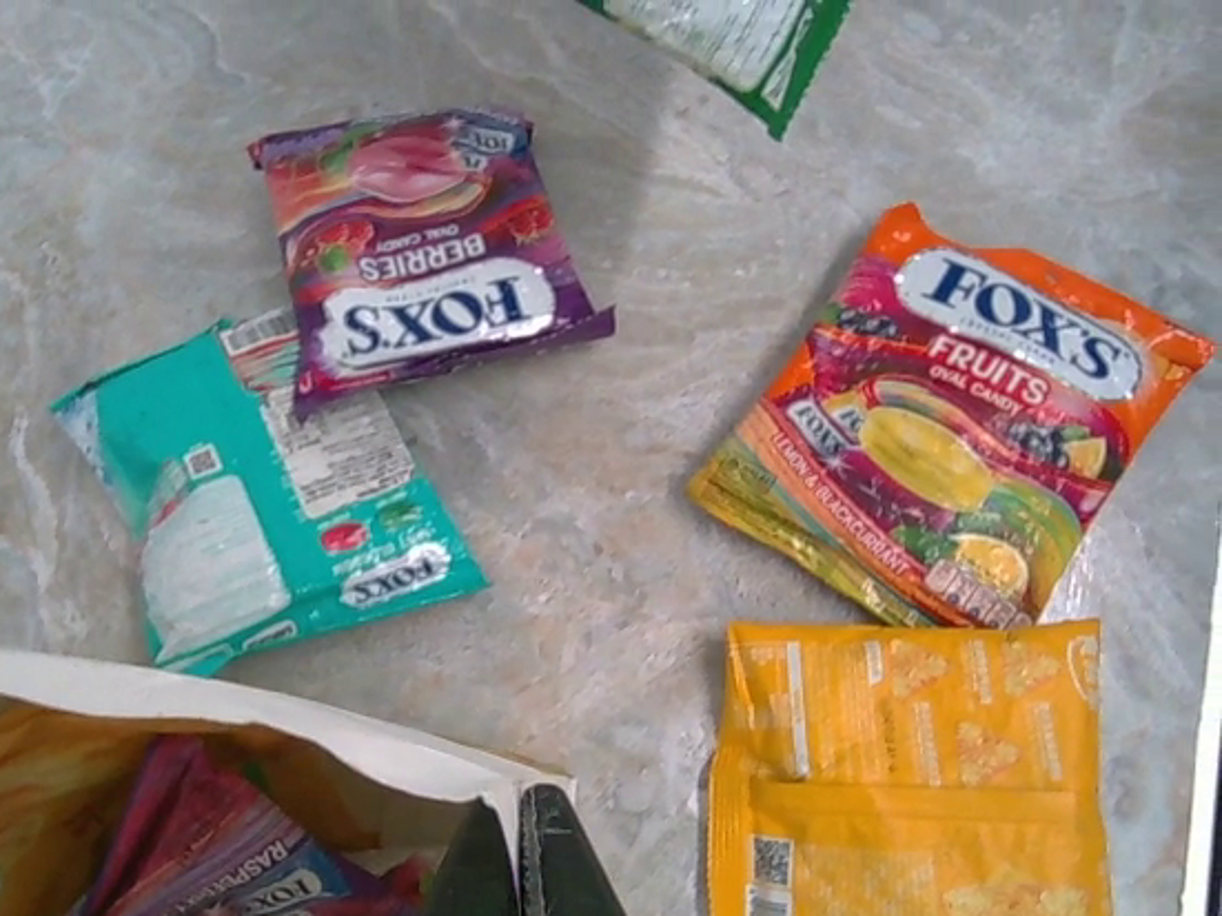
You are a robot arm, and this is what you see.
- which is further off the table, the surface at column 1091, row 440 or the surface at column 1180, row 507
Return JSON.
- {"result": "surface at column 1091, row 440"}
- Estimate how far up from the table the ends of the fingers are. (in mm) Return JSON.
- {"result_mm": 241}
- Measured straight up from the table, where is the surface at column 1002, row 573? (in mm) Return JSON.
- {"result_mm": 21}
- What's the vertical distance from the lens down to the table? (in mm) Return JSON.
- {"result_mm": 341}
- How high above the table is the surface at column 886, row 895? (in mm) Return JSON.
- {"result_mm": 27}
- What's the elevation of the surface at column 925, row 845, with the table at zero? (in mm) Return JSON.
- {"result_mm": 31}
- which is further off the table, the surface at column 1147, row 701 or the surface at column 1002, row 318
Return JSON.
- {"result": "surface at column 1002, row 318"}
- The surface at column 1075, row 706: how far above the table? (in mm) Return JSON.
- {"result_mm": 32}
